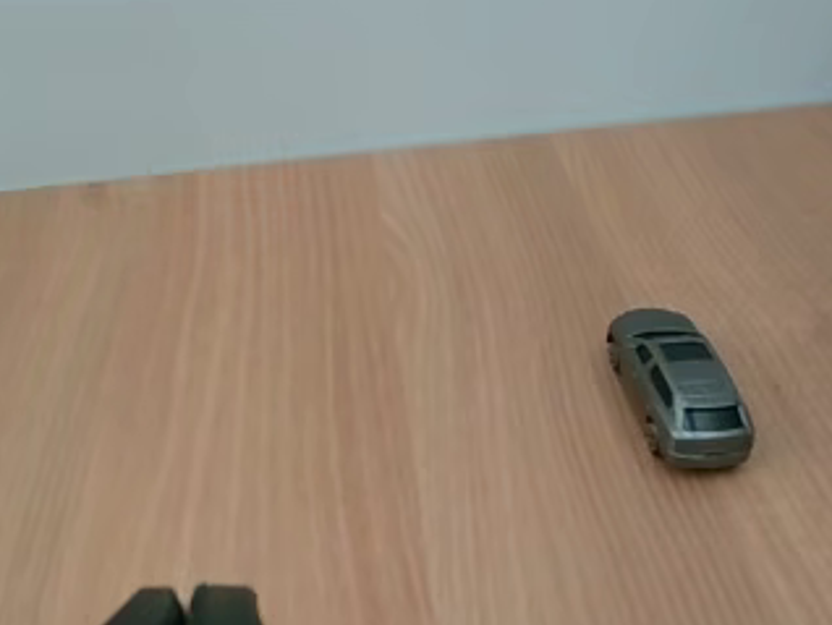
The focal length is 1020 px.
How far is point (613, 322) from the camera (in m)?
0.33
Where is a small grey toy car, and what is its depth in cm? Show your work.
Position in the image: (697, 422)
Endpoints: (637, 409), (722, 369)
Size in pixels = √((722 - 637)² + (409 - 369)²) = 94 px
Real size ≈ 2.6 cm
Depth = focal length · real size / size in pixels = 1020 · 2.6 / 94 = 28.2 cm
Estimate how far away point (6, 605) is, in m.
0.28
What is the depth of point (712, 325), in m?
0.35
